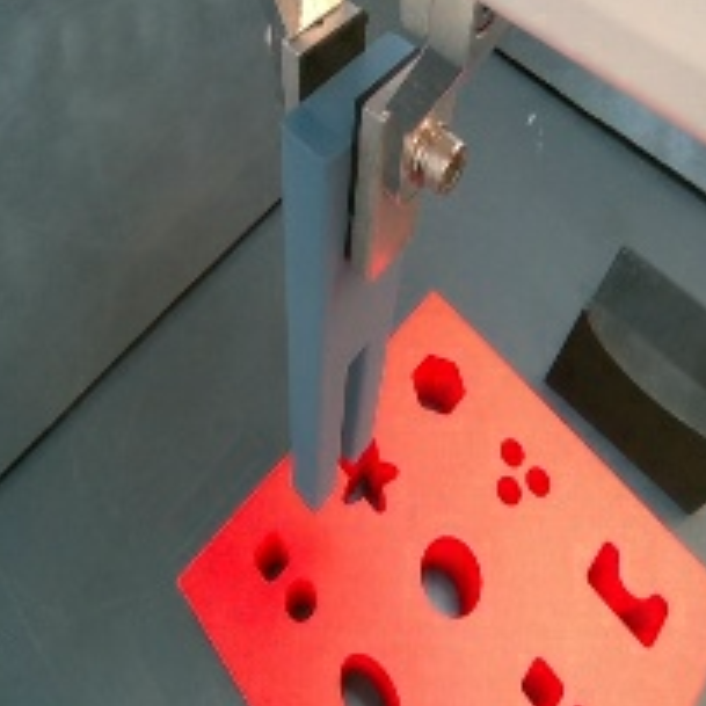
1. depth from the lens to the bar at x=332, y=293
14.9 centimetres
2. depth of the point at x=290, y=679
29.4 centimetres
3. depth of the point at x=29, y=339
36.6 centimetres
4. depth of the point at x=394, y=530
33.0 centimetres
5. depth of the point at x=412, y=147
11.1 centimetres
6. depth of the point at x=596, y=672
30.8 centimetres
